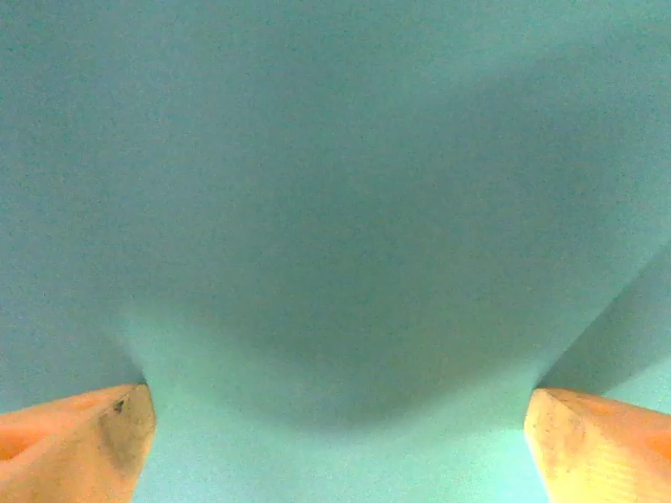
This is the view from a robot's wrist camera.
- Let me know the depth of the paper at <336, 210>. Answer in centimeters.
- 7.3 cm
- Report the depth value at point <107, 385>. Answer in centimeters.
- 9.3 cm
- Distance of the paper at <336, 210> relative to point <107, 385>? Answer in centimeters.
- 6.7 cm
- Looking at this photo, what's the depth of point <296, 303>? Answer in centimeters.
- 8.2 cm
